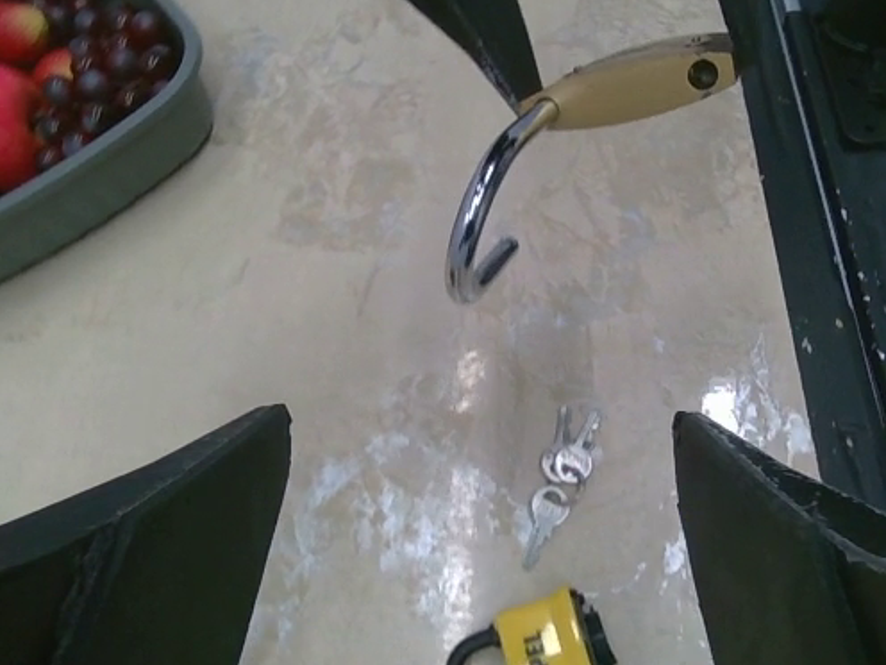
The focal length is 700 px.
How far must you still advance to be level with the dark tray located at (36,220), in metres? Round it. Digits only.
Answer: 0.22
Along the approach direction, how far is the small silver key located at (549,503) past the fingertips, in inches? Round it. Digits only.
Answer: 3
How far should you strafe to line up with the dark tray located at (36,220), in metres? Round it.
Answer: left by 0.26
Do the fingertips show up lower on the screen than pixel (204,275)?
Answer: yes
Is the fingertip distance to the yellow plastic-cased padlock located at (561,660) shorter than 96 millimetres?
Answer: no
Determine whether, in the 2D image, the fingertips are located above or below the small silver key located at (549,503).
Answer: above
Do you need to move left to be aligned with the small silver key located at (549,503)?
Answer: no
